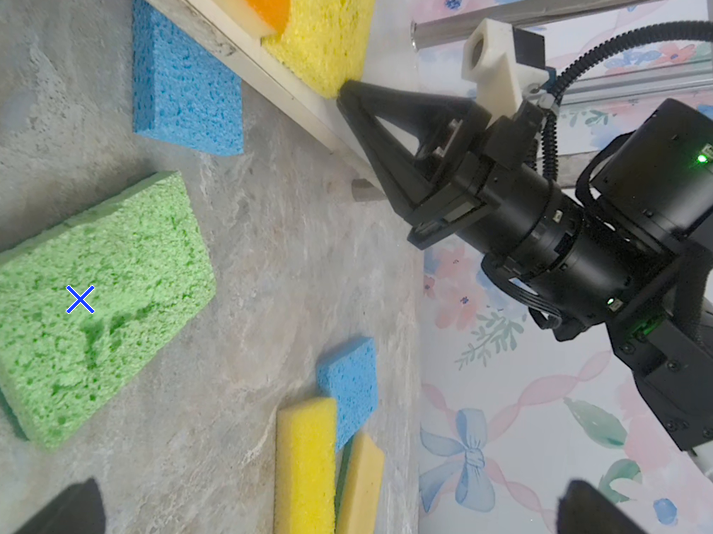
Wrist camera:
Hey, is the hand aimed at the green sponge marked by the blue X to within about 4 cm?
no
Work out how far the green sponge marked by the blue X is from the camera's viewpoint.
about 20 cm
